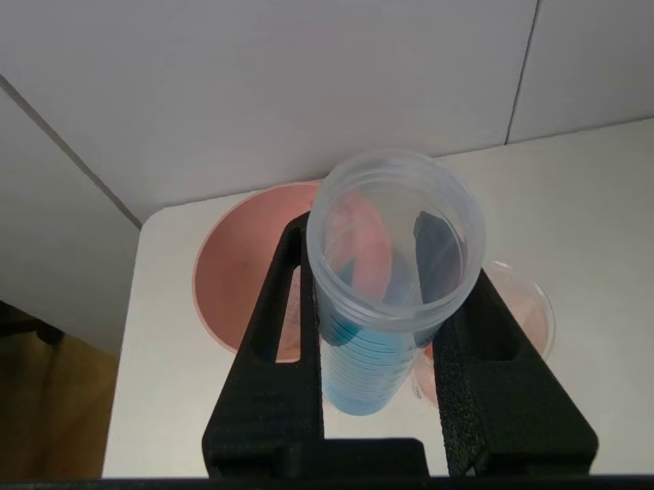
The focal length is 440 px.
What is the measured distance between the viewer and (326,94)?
0.37 m

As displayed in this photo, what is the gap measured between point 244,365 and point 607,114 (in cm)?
47.1

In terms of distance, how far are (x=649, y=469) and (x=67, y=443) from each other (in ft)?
4.31

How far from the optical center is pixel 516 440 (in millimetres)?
64

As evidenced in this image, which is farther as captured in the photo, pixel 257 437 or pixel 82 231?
pixel 82 231

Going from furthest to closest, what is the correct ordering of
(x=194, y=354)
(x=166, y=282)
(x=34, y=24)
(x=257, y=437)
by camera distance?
(x=166, y=282), (x=194, y=354), (x=34, y=24), (x=257, y=437)

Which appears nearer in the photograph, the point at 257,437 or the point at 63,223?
the point at 257,437

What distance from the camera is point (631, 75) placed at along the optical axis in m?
0.38

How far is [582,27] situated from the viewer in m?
0.34

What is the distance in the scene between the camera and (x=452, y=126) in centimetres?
41.2

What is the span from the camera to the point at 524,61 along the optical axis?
36.0 cm

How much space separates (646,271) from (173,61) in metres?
0.41

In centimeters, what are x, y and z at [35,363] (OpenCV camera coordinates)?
(-86.5, 35.0, 130.6)

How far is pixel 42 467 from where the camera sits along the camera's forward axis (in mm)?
1144

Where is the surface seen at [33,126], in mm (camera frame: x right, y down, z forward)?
(-247, -99, 369)

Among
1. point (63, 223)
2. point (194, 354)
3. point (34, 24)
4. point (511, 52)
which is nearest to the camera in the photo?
point (34, 24)

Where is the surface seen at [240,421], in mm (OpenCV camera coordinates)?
(-13, 28, 69)

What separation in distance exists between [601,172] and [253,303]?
0.34m

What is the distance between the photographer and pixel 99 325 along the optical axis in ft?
2.85

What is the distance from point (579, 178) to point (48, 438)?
54.48 inches

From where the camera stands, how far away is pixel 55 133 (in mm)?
379

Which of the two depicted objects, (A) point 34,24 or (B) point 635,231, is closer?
(A) point 34,24

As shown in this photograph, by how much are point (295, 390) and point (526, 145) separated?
43.3 centimetres
